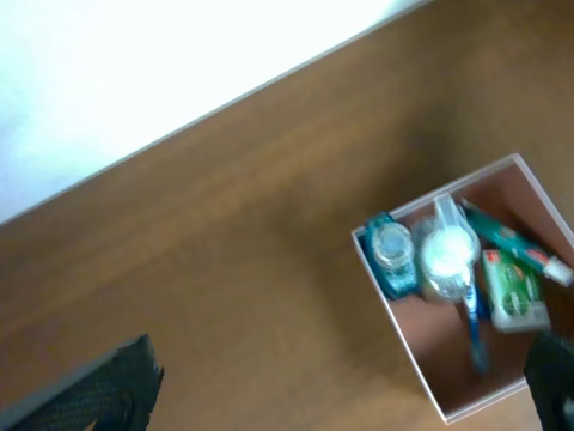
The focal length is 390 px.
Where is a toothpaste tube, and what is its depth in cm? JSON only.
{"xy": [484, 225], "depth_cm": 44.4}
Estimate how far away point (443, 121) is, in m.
0.517
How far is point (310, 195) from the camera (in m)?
0.504
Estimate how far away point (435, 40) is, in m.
0.552
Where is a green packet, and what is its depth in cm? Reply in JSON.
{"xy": [519, 309], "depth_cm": 41.7}
